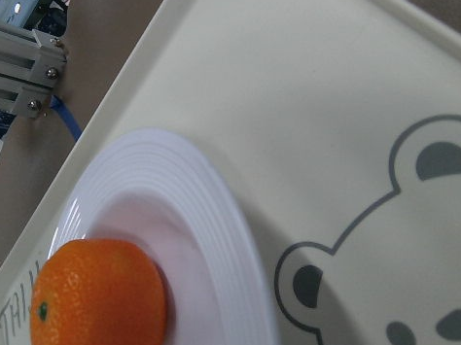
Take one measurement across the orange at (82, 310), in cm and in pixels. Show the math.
Actual size ≈ 6.0 cm
Edges: (30, 310), (165, 310)
Size in the image = 165 − 30 = 135 px
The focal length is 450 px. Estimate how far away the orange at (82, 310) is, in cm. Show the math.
Distance from the camera = focal length × actual size / size in the image = 450 × 6.0 / 135 = 20.0 cm
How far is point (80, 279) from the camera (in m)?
0.195
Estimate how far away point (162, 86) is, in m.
0.274
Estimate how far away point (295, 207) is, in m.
0.197
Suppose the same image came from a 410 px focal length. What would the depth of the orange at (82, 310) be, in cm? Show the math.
Distance from the camera = focal length × actual size / size in the image = 410 × 6.0 / 135 = 18.2 cm
